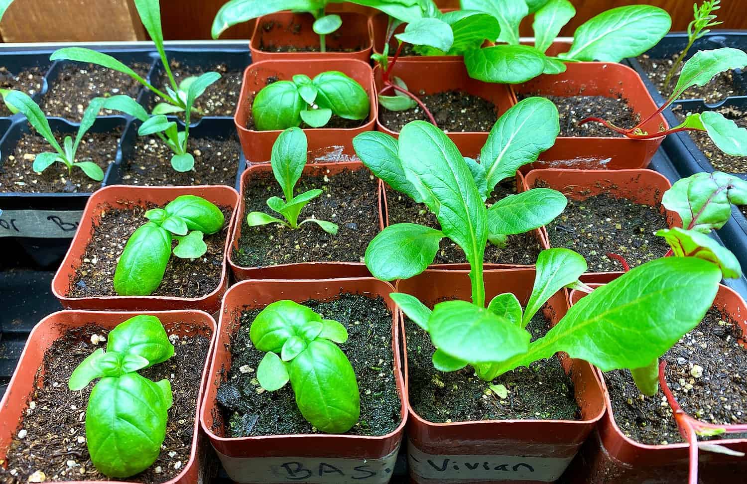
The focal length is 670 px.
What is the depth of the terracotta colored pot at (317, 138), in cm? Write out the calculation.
Endpoints: (234, 113), (377, 113)
Real span ≈ 8.4 cm
Span in pixels = 377 - 234 = 143 px
Distance from the camera = focal length · real span / span in pixels = 670 · 8.4 / 143 = 39.4 cm
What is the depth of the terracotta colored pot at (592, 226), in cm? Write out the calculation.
Endpoints: (524, 185), (670, 185)
Real span ≈ 8.1 cm
Span in pixels = 670 - 524 = 146 px
Distance from the camera = focal length · real span / span in pixels = 670 · 8.1 / 146 = 37.2 cm
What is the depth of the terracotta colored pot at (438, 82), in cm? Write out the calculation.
Endpoints: (374, 68), (512, 106)
Real span ≈ 9.3 cm
Span in pixels = √((512 - 374)² + (106 - 68)²) = 143 px
Distance from the camera = focal length · real span / span in pixels = 670 · 9.3 / 143 = 43.6 cm
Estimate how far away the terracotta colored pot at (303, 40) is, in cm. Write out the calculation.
Endpoints: (251, 37), (373, 36)
Real span ≈ 8.8 cm
Span in pixels = √((373 - 251)² + (37 - 36)²) = 122 px
Distance from the camera = focal length · real span / span in pixels = 670 · 8.8 / 122 = 48.3 cm
